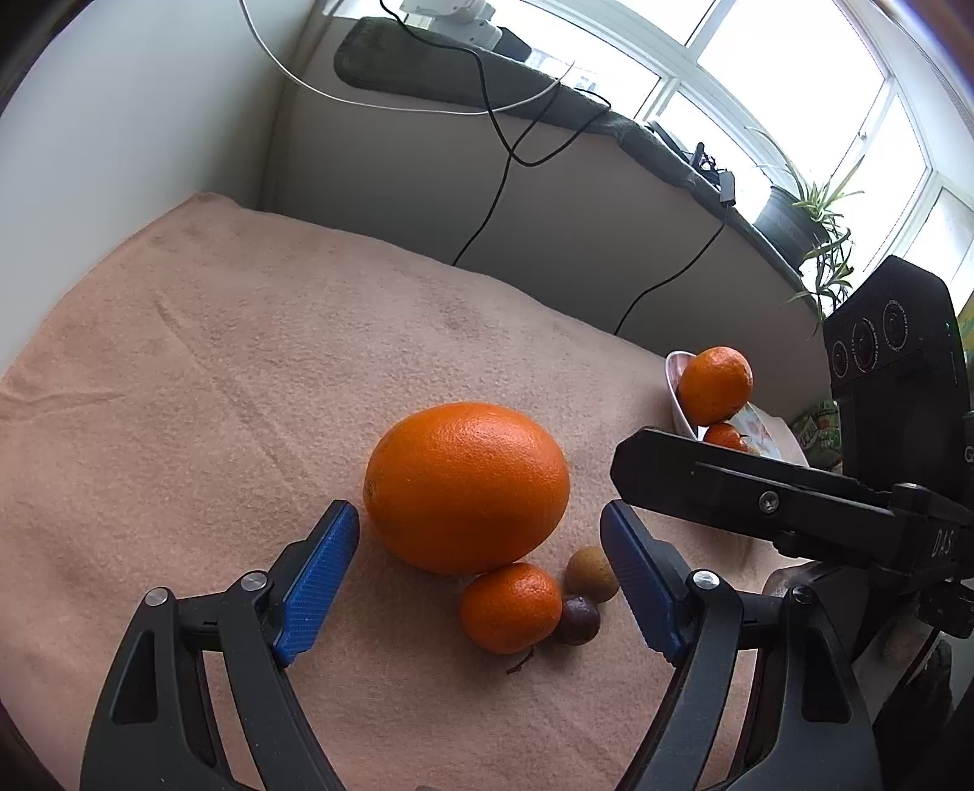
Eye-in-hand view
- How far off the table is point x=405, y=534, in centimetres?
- 3.1 centimeters.
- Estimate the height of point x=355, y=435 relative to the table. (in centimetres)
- 0.0 centimeters.
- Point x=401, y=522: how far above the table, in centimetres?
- 3.4 centimeters.
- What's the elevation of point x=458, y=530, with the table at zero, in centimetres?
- 3.9 centimeters.
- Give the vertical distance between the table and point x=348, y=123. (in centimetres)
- 6.2 centimeters.
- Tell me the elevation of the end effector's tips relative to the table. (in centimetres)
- 2.9 centimeters.
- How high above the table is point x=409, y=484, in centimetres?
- 4.2 centimeters.
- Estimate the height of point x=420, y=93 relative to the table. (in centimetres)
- 11.8 centimeters.
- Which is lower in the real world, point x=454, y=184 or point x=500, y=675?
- Point x=500, y=675.
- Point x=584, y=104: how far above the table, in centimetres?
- 17.9 centimeters.
